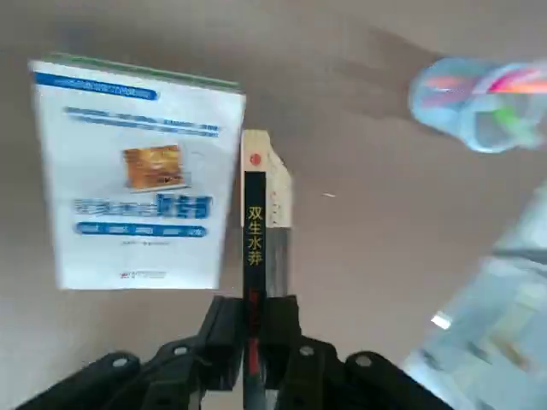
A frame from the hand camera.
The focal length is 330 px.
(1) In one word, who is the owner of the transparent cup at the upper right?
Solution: Unknown.
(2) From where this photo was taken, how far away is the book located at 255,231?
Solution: 139 mm.
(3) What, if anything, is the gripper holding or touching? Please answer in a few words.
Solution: A book, held by its spine end.
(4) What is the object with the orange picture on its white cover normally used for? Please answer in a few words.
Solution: Reading.
